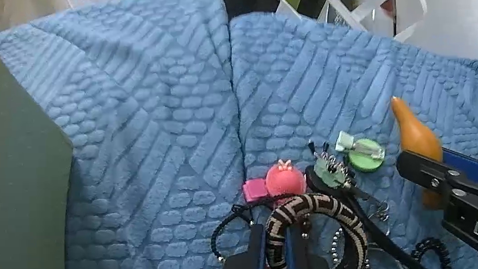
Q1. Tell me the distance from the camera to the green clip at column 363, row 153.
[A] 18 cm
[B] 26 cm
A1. A

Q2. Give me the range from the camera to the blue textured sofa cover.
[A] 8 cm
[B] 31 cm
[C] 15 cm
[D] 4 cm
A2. C

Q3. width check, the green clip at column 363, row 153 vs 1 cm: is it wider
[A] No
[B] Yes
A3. B

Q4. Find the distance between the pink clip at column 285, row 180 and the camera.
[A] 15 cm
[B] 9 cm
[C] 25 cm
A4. A

